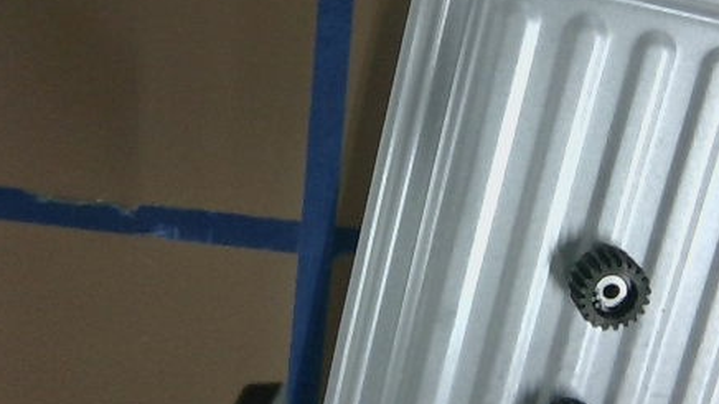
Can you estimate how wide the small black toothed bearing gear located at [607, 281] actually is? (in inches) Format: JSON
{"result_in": 0.9}
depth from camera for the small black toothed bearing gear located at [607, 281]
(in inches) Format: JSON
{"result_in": 8.6}
